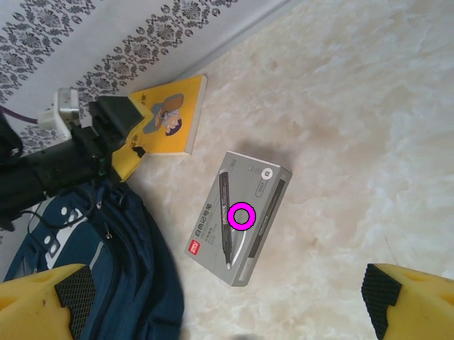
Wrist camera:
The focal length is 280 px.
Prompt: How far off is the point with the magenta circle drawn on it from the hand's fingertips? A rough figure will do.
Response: approximately 0.23 m

